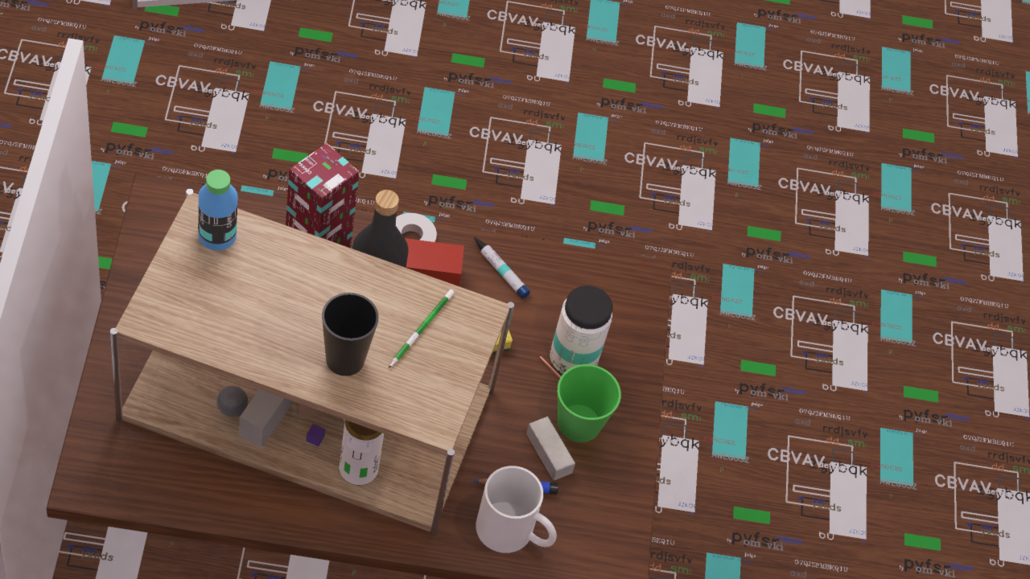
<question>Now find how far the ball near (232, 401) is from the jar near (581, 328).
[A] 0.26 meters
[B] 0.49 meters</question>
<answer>B</answer>
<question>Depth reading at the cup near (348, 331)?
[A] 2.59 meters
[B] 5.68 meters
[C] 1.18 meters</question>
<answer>A</answer>
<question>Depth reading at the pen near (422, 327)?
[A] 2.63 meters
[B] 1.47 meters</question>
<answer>A</answer>
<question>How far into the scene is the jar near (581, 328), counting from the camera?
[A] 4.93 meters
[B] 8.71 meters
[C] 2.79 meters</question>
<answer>C</answer>
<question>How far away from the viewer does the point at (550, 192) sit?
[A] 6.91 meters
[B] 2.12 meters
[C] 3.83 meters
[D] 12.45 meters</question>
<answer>C</answer>
